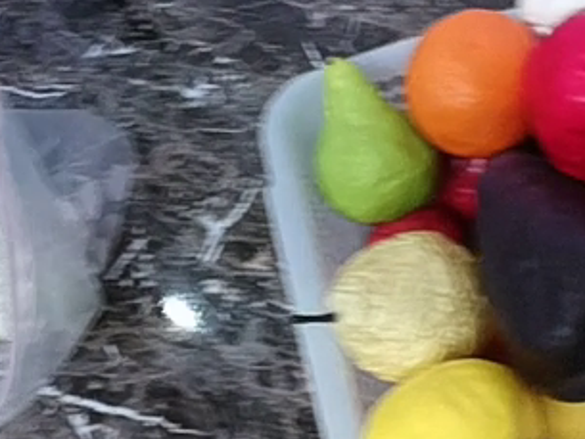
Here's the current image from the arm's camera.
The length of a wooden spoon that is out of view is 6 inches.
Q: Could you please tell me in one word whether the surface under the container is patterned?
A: Yes
Q: Does the green pear at (369, 146) lie farther from the camera than the dark eggplant at (564, 277)?
A: Yes.
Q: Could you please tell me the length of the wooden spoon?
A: The wooden spoon is 6 inches long.
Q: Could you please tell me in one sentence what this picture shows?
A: The picture shows a pale plastic container of colorful fruit- and vegetable-shaped items on a dark, marbled surface.
Q: What depth would a depth sensor at the camera report for the spot at (459, 171)? A rough figure will do.
A: 35 cm.
Q: Work out how much farther the spot at (181, 91) lies from the camera than the spot at (415, 269) does. A rough figure will do.
A: 23 cm.
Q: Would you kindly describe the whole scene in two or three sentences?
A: A translucent, pale container on the right holds a mix of colorful fruit- and vegetable-shaped items, including a green pear and a round orange one. It rests on a dark, marbled surface with lighter veins and a bright reflection. Part of a translucent plastic item is visible at the left edge.
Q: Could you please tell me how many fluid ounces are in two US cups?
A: There are 16 US fluid ounces in two US cups.
